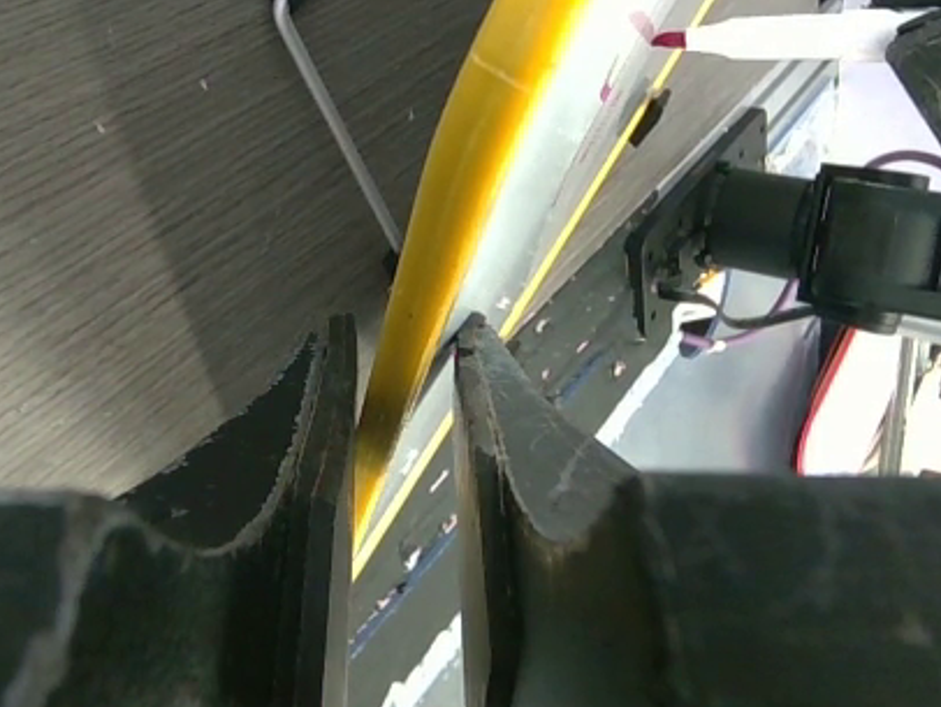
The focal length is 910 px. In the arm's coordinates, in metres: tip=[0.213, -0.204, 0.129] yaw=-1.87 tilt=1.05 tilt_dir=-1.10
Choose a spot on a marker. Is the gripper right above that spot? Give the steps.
Marker: at (856, 33)
Spot straight below the gripper: (26, 229)
Error right in the image: about 0.080 m
Error up in the image: about 0.048 m
Image right, in the arm's axes = (cos(yaw), sin(yaw)) = (cos(-1.87), sin(-1.87)) = (-0.295, -0.956)
Image up, in the arm's axes = (-sin(yaw), cos(yaw)) = (0.956, -0.295)
Move = error right * image right + error up * image up = 0.080 * (-0.295, -0.956) + 0.048 * (0.956, -0.295) = (0.022, -0.091) m
New position = tip + move = (0.213, -0.204) + (0.022, -0.091) = (0.235, -0.295) m
Length of the move = sqrt(0.022^2 + (-0.091)^2) = 0.094 m
Lined up (within 0.02 m)? 0.094 >= 0.02, so no
